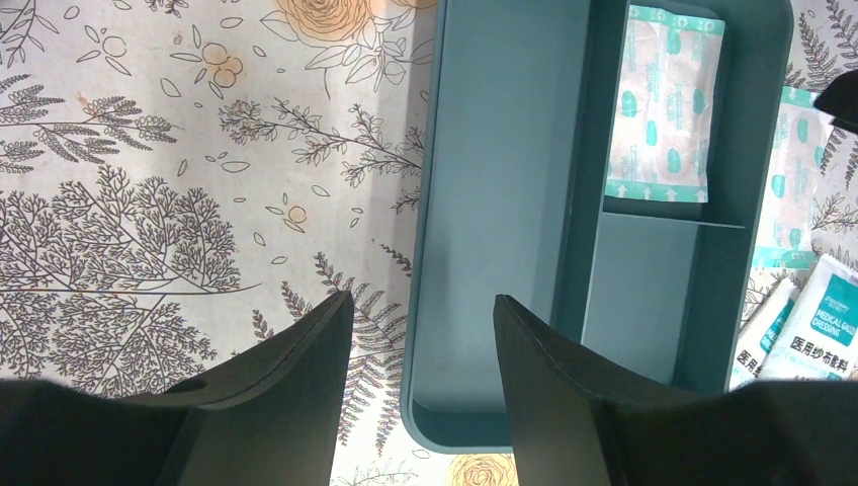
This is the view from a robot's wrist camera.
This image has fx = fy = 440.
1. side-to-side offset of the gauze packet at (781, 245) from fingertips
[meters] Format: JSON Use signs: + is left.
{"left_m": -0.191}
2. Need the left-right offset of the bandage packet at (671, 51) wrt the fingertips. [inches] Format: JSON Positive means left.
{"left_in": -4.6}
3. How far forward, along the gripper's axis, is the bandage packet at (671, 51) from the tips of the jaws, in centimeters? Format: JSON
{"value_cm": 12.3}
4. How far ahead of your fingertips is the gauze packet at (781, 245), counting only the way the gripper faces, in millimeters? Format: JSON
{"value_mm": 69}
